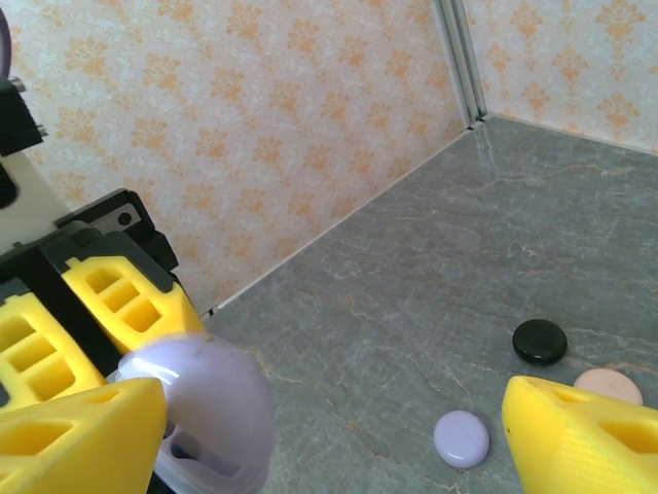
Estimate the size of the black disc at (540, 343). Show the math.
True size: about 4.6 cm
Opposite edges: (540, 319), (540, 365)
Size in pixels = 365 - 319 = 46 px
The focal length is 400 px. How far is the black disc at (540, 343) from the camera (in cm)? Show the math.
Depth = focal length * true size / size in pixels = 400 * 4.6 / 46 = 40.0 cm
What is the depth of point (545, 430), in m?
0.08
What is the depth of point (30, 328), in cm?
12.6
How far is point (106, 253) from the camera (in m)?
0.15
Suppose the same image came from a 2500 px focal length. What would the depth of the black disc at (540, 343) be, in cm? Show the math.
Depth = focal length * true size / size in pixels = 2500 * 4.6 / 46 = 250.0 cm
